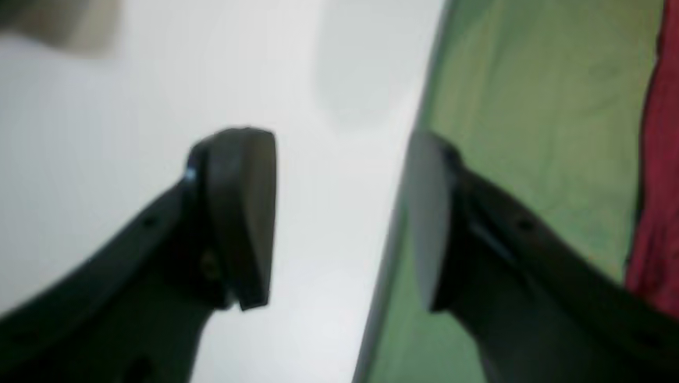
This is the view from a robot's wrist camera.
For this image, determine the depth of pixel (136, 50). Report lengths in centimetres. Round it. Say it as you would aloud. Twenty-three centimetres
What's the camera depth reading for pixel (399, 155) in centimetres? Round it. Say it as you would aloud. Thirty-one centimetres
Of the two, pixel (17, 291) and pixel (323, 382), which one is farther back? Pixel (323, 382)
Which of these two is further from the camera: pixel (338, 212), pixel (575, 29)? Pixel (575, 29)
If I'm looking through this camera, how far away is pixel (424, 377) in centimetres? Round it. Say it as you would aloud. Thirty-one centimetres
